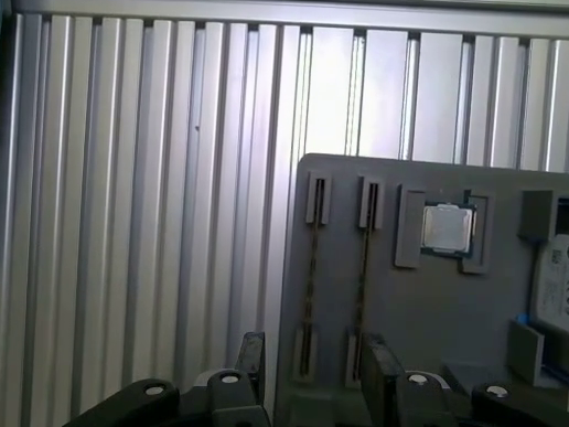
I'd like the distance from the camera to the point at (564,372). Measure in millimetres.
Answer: Measured from the camera, the point at (564,372) is 262 millimetres away.
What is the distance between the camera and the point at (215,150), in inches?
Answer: Relative to the camera, the point at (215,150) sits at a depth of 12.8 inches.
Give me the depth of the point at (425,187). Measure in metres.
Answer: The estimated depth of the point at (425,187) from the camera is 0.304 metres.
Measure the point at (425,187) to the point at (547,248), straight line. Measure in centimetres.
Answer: The distance of the point at (425,187) from the point at (547,248) is about 8.9 centimetres.
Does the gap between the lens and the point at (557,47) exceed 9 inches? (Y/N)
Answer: Y.
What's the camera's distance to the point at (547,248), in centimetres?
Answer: The distance between the lens and the point at (547,248) is 28.9 centimetres.
